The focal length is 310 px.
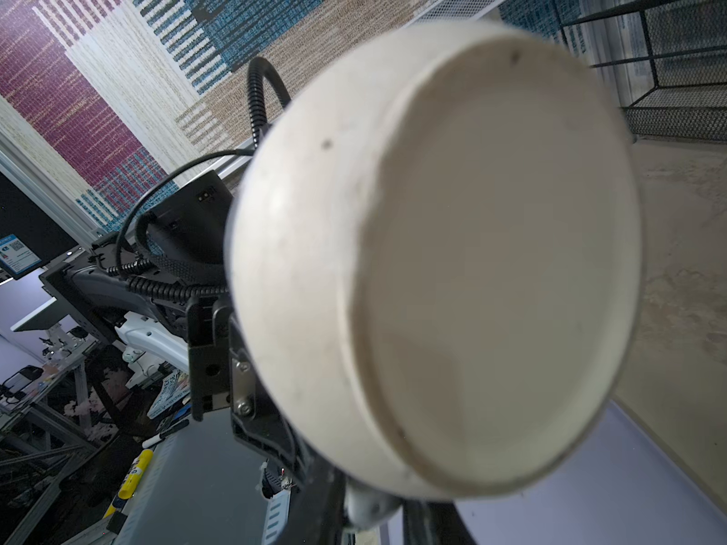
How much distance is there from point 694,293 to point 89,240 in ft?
3.139

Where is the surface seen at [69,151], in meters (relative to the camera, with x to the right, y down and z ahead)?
(-0.535, -0.207, 0.575)

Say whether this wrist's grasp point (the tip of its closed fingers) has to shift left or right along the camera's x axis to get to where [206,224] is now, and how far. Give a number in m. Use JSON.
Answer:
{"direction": "left", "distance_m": 0.106}

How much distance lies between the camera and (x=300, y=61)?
0.550 meters

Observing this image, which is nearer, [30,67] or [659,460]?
[659,460]

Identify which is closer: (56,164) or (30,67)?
(30,67)

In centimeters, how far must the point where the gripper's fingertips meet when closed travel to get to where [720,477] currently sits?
31.4

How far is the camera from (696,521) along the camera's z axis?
0.215 meters

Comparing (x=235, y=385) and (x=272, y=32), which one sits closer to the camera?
(x=235, y=385)

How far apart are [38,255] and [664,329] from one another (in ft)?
3.485

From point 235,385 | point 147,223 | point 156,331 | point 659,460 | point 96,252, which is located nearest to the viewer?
point 235,385

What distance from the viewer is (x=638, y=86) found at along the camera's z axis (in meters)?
0.541

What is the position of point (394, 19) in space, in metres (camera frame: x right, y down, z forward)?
(0.057, -0.422, 0.537)

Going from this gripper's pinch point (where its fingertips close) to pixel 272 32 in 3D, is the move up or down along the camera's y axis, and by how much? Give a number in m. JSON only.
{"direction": "up", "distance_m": 0.438}

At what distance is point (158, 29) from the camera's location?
51.5 centimetres

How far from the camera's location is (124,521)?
62.6 cm

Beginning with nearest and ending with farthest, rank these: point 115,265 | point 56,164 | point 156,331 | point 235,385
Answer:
point 235,385 → point 115,265 → point 156,331 → point 56,164

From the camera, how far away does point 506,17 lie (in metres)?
0.551

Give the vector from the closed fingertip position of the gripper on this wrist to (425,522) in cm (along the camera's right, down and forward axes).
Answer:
(1.0, -0.4, -3.6)

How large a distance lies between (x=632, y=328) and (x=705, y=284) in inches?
16.17

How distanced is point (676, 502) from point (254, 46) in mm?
749

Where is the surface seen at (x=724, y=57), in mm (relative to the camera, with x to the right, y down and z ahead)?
(519, -290, 419)

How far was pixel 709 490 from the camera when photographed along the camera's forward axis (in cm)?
22.4

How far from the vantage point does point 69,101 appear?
0.545 meters

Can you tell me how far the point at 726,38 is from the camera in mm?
410

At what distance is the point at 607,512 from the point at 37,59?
3.060 ft

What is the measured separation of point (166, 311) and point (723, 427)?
47.8 cm
